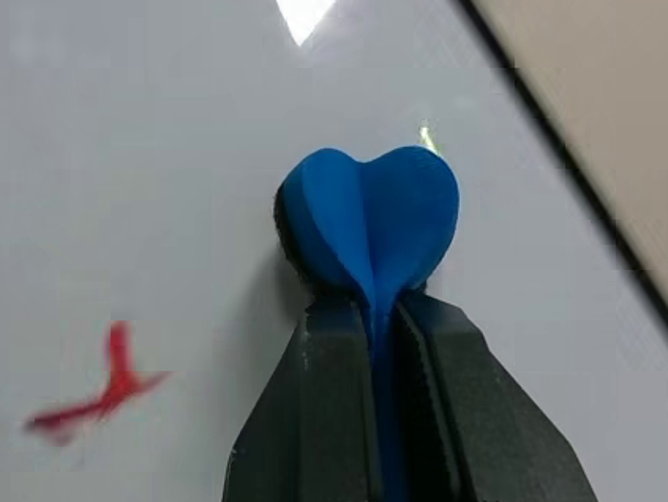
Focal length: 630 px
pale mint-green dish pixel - no pale mint-green dish in this image
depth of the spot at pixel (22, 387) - 104 mm
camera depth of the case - can't see any case
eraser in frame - true
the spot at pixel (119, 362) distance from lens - 107 mm
